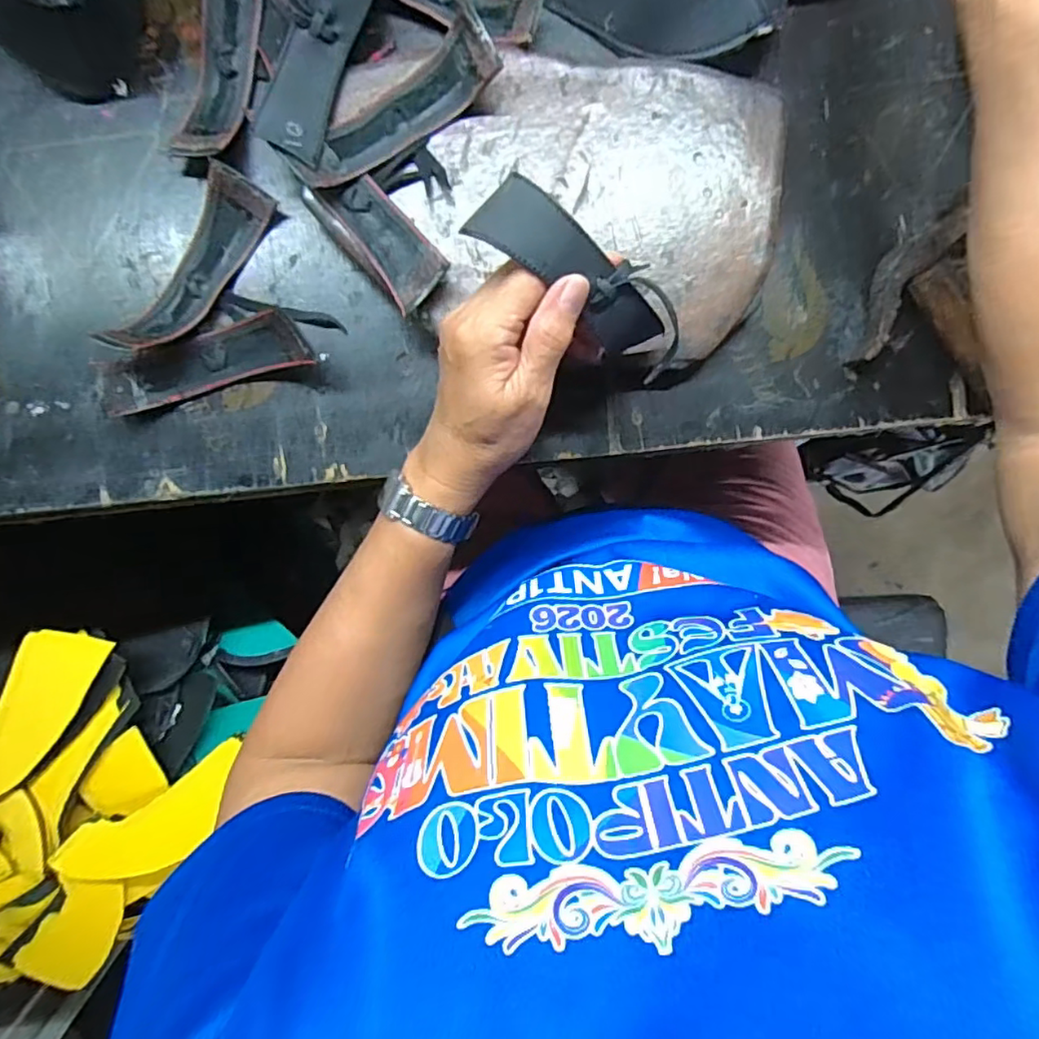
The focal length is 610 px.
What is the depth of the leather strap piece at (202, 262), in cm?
34.6
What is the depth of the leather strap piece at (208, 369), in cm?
34.9
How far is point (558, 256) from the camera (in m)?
0.29
